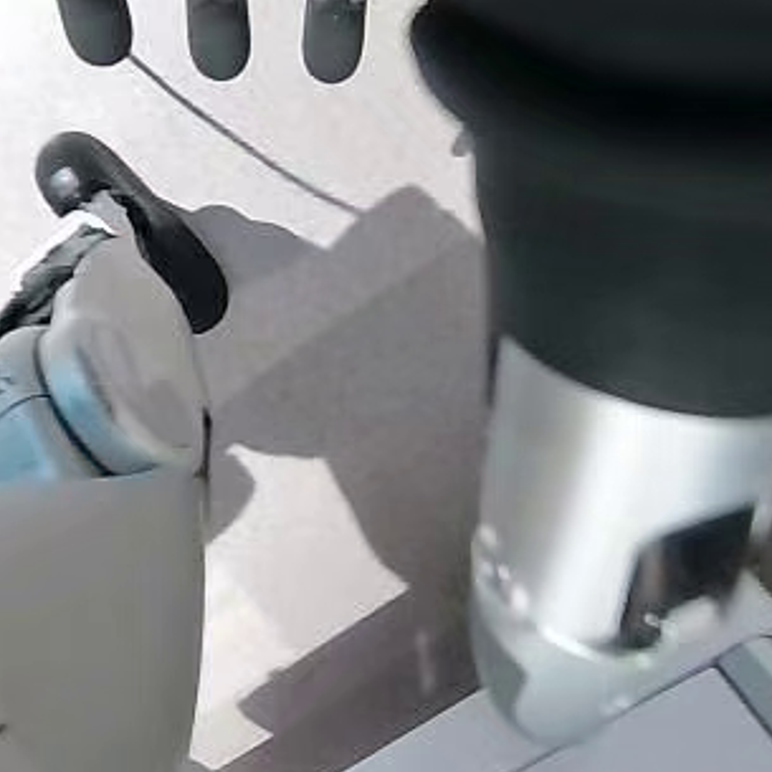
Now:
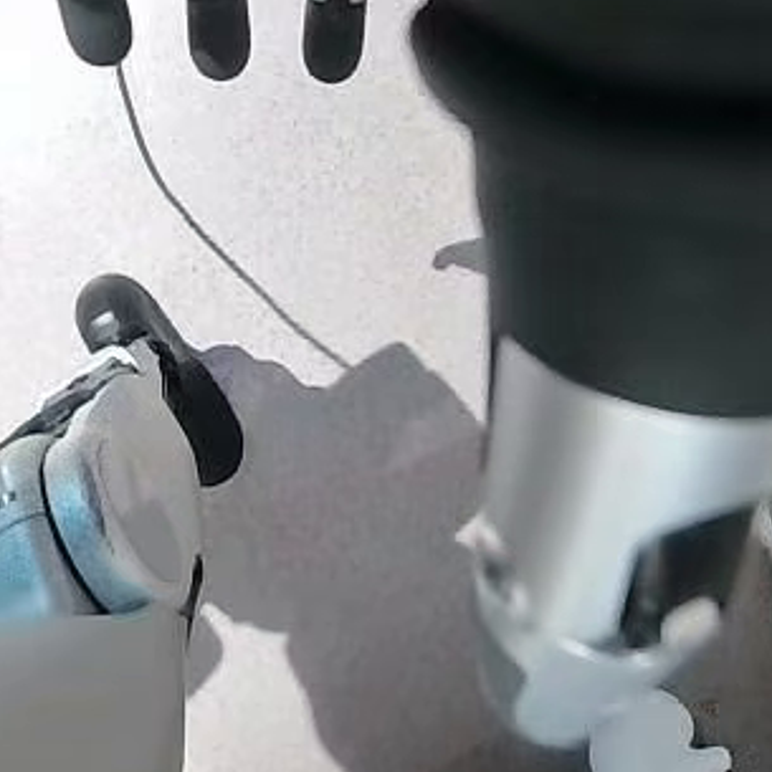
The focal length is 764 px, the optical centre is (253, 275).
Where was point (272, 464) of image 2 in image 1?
[265, 301]
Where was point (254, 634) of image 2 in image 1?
[272, 461]
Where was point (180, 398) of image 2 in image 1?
[156, 251]
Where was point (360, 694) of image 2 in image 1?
[382, 502]
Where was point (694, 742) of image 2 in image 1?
hidden
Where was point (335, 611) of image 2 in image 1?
[347, 430]
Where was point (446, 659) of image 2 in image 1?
[460, 458]
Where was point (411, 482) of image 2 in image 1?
[405, 296]
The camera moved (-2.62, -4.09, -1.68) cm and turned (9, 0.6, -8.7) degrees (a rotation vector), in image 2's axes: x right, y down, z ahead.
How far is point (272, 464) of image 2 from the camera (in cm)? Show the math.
In image 1: (265, 301)
Lens distortion: small
With the camera's turn undone = (265, 301) rotated by (-9, -0.6, 8.7) degrees = (244, 423)
Disparity in y = 423 - 464 = -41 px
Pixels from centre = 423 - 275 = 148 px
Depth = (focal length * move down - pixels from centre * move ahead) / disparity = (764 * (-4.09) - 148 * (-1.68)) / (-41) = (-3124.76 - (-248.64)) / (-41) = -2876.12 / (-41) = 70.1 cm
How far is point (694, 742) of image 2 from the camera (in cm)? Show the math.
In image 1: hidden, so can't triangulate
Depth by eye ~ 64.6 cm
